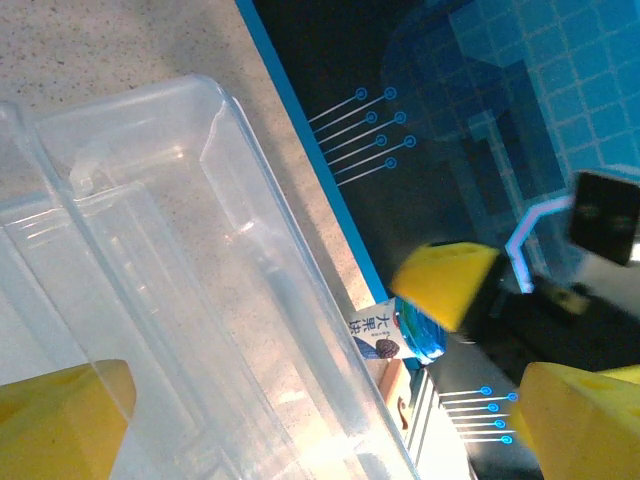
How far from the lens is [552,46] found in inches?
18.05

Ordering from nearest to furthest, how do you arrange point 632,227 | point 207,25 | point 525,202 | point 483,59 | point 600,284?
point 632,227
point 600,284
point 207,25
point 483,59
point 525,202

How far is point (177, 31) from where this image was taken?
414 mm

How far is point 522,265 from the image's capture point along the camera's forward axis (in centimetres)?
56.8

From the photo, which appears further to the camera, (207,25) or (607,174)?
(207,25)

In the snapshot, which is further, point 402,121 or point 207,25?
point 402,121

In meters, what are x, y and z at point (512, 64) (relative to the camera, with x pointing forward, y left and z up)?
(0.481, -0.240, 0.218)

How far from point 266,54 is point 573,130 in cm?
42.7

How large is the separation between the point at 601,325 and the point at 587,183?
6.9 cm

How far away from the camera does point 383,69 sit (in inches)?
21.45

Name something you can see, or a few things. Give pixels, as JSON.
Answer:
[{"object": "case", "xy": [150, 290]}]

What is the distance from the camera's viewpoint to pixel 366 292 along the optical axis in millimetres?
603

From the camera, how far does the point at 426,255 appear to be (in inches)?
9.19

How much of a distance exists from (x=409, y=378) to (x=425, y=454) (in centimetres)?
12.1

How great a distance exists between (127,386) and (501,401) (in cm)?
72.0

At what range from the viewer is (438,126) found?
544 mm

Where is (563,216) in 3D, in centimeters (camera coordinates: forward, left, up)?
(52.2, -32.9, 3.1)

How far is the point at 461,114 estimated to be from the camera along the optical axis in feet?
1.725
